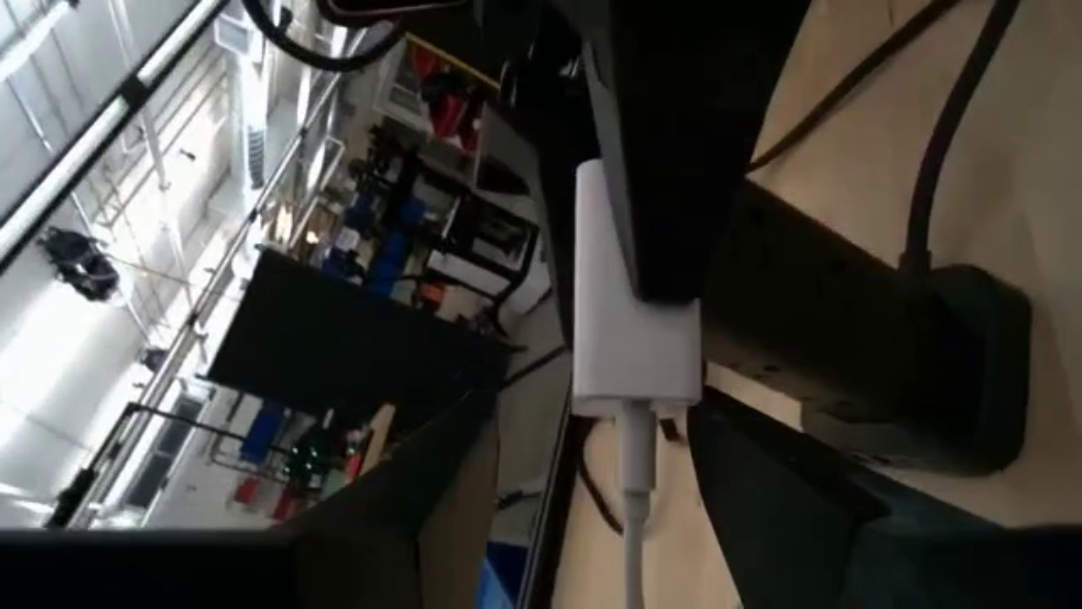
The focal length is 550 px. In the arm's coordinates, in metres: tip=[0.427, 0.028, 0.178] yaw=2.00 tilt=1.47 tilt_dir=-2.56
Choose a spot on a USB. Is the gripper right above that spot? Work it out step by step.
USB: at (631, 466)
Going straight down, the gripper lands: below the picture
Offset right in the picture ≈ 0.002 m
Offset up in the picture ≈ -0.015 m (measured parallel to the ground, though from here the point appears above the landing spot)
Picture right, in the arm's axes = (cos(yaw), sin(yaw)) = (cos(2.00), sin(2.00)) = (-0.416, 0.909)
Picture up, in the arm's axes = (-sin(yaw), cos(yaw)) = (-0.909, -0.416)
Move = offset right × picture right + offset up × picture up = 0.002 × (-0.416, 0.909) + (-0.015) × (-0.909, -0.416) = (0.013, 0.008) m
Target = tip + move = (0.427, 0.028) + (0.013, 0.008) = (0.440, 0.036) m
Length of the move = √(0.013² + 0.008²) = 0.015 m
Lined up (within 0.02 m)? 0.015 < 0.02, so yes
